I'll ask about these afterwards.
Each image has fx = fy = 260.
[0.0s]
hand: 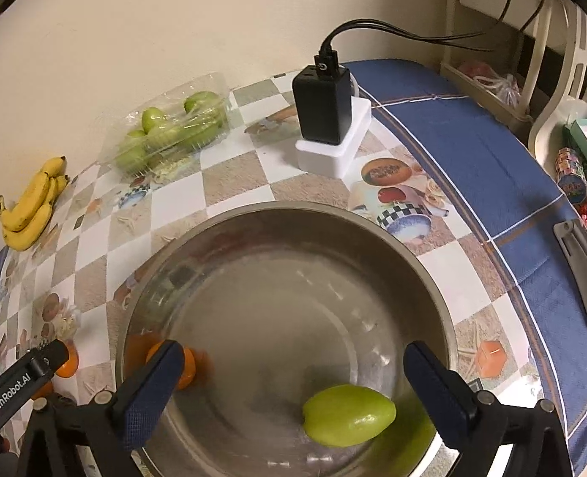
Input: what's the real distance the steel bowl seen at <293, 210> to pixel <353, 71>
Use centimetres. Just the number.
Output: 34
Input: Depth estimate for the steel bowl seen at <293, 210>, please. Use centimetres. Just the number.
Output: 19
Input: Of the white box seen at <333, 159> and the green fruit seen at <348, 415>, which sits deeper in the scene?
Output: white box
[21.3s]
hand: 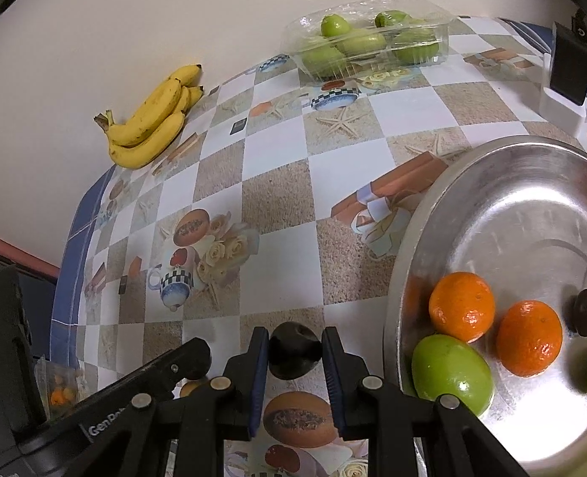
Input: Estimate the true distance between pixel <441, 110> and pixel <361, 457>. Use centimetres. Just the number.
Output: 27
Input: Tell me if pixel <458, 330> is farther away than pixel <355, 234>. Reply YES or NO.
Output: NO.
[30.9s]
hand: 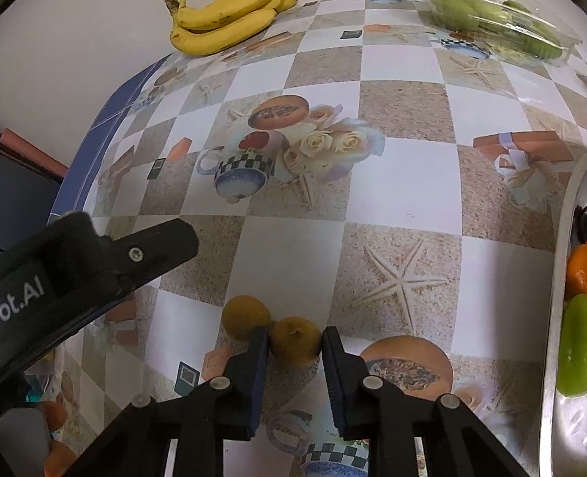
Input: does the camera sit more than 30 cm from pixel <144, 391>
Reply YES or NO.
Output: NO.
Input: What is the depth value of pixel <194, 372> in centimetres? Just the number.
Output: 14
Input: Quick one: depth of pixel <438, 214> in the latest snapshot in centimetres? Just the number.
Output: 13
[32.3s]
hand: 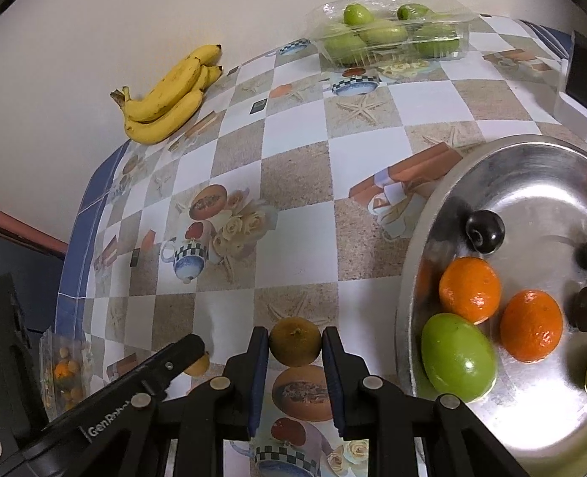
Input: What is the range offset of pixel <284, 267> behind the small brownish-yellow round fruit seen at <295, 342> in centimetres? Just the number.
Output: 8
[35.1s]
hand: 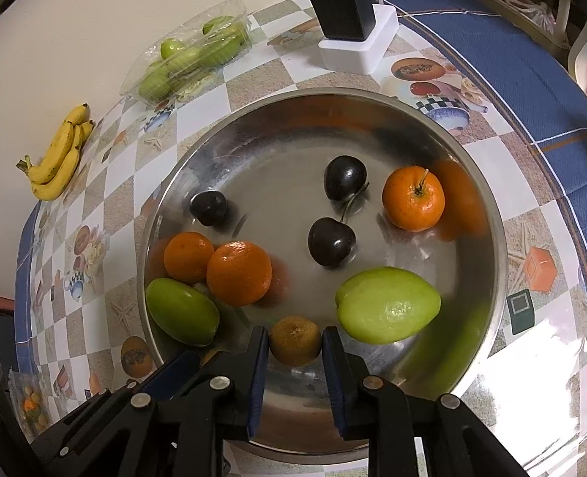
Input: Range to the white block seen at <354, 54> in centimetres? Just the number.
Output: 18
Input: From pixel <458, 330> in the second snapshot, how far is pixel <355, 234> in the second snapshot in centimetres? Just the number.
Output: 9
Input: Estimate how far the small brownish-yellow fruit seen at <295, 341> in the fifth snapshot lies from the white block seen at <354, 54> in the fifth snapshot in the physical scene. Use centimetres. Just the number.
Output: 22
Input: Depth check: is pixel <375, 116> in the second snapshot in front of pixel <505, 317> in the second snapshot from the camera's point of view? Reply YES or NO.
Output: NO.
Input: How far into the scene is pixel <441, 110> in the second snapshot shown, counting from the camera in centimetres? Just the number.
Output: 18
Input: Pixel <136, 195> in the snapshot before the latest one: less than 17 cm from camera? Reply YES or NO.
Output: NO.
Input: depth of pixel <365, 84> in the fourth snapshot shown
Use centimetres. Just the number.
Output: 22
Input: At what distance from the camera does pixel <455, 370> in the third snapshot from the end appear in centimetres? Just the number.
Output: 10
